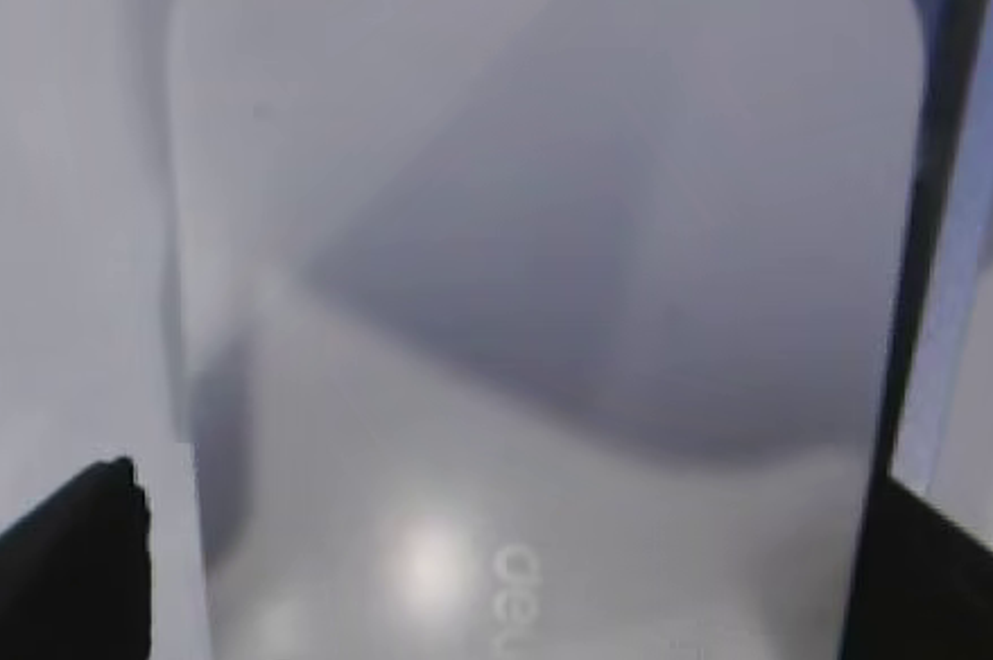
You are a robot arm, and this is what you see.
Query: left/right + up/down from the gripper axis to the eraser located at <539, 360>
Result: 0.006 m right, then 0.029 m up
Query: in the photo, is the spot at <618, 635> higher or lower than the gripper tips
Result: lower
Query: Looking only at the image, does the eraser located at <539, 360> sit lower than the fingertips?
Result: no
